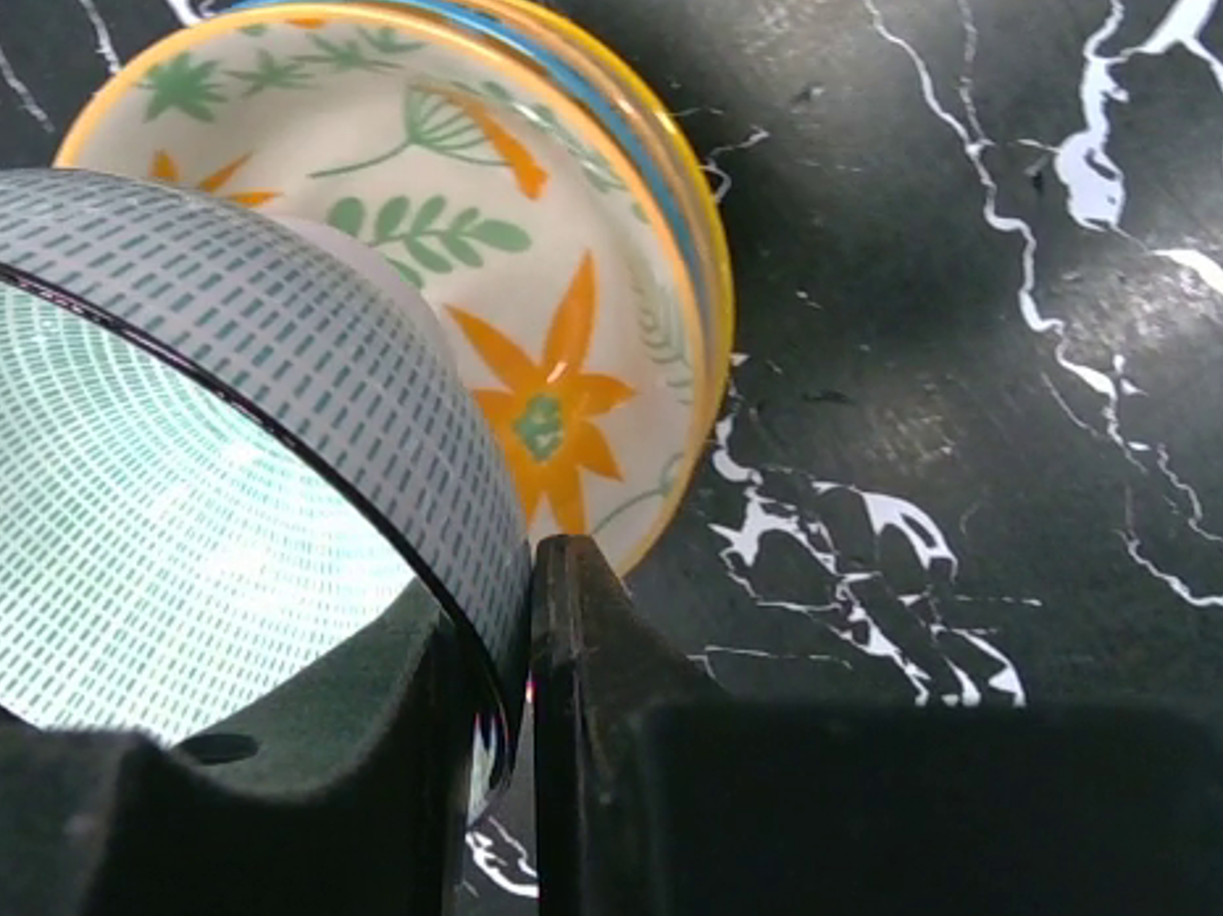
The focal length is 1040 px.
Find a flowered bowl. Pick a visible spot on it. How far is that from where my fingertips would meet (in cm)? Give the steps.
Where the fingertips would meet: pixel (513, 555), depth ≈ 14.9 cm
Flowered bowl: pixel (372, 119), depth ≈ 19.8 cm
Ahead = object depth − fingertip depth = 19.8 − 14.9 = 4.9 cm
Right of the fingertips ≈ -3.0 cm
Down from the fingertips ≈ -7.8 cm
Distance = √(ahead² + right² + down²) = √(4.9² + (-3.0)² + (-7.8)²) = 9.7 cm
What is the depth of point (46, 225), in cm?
10.2
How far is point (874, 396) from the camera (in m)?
0.245
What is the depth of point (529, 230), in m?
0.208
